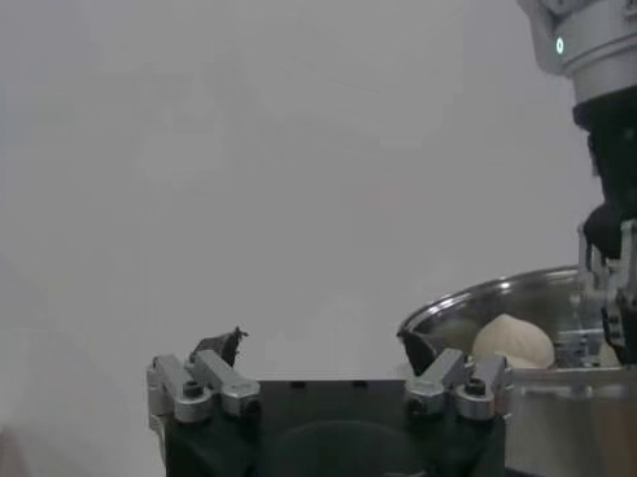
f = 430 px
the point at (123, 198) depth value	659mm
the point at (466, 331) depth (from camera)	468mm
Euclidean distance the point at (424, 136) to the point at (489, 51)	167mm
the point at (566, 246) z-depth	702mm
the point at (319, 196) depth from viewpoint	678mm
the point at (424, 136) range from camera	680mm
